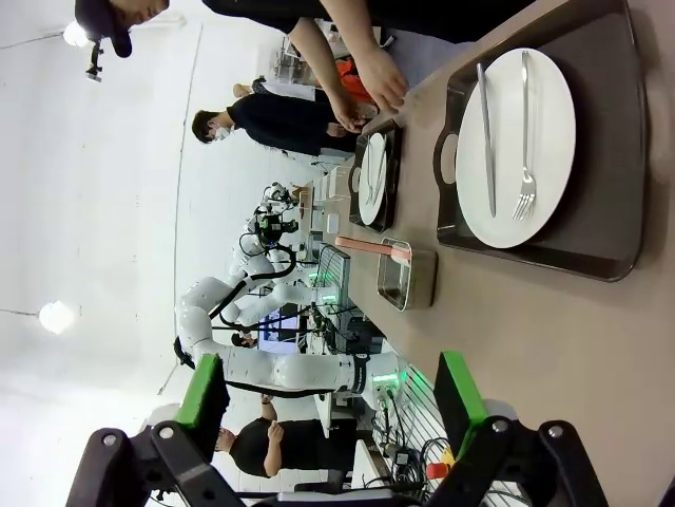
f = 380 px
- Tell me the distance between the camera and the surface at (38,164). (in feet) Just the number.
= 11.7
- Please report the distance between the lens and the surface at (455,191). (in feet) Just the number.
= 2.0
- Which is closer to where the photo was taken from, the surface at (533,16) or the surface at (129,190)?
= surface at (533,16)
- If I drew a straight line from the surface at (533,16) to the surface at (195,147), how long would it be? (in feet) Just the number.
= 14.0
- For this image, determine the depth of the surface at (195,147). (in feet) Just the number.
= 13.4
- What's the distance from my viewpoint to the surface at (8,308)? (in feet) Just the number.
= 11.8
